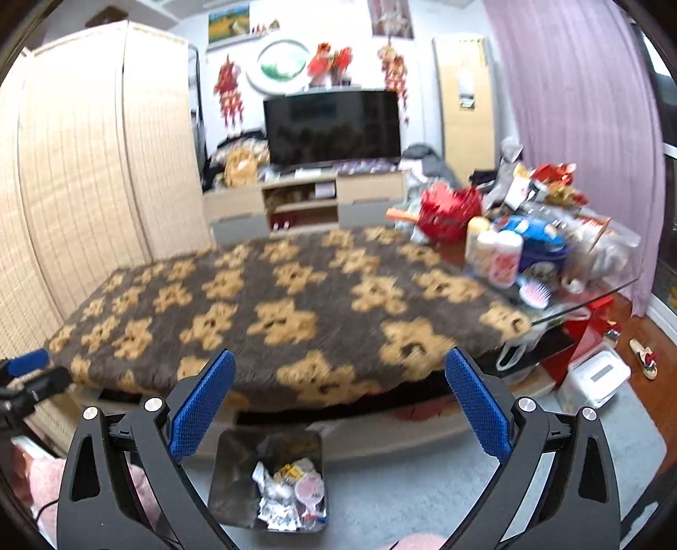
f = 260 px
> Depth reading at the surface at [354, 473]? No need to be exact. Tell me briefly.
50 cm or so.
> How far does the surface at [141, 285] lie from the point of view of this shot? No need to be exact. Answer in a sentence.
I'd estimate 60 cm.
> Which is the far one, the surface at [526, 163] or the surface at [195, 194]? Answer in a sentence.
That's the surface at [526, 163].
